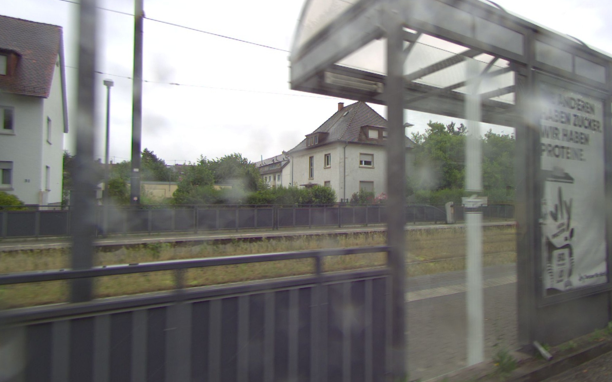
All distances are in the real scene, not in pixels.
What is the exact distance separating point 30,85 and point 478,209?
81.1 feet

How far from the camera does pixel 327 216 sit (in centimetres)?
1483

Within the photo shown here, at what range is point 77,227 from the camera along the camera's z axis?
10.8 meters

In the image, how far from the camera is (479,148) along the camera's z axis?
107 ft

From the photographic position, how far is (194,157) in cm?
2030

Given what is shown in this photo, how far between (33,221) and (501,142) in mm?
35080

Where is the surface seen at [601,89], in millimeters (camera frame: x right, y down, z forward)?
(2788, -916, 3290)

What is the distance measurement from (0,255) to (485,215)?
2037 cm

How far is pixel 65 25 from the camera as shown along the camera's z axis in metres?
1.44

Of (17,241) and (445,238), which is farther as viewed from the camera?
(445,238)

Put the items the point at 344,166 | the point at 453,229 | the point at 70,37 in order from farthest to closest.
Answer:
the point at 344,166 > the point at 453,229 > the point at 70,37

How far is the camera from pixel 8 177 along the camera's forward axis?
19261mm

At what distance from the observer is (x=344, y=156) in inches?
1459

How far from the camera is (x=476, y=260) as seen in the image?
28.3 feet

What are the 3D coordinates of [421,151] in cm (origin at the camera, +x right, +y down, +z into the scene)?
(1187, -394, 3656)

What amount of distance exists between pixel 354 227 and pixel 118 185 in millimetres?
13493

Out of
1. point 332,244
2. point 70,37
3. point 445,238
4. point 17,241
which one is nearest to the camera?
point 70,37

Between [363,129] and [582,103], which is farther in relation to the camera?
[363,129]

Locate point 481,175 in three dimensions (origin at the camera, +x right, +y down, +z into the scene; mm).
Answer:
(14874, -1306, 30018)

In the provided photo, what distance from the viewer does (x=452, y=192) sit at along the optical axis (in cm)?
2747

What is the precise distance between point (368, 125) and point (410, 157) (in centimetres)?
665

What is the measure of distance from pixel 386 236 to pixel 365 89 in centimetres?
921

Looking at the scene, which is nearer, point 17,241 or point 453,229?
point 17,241
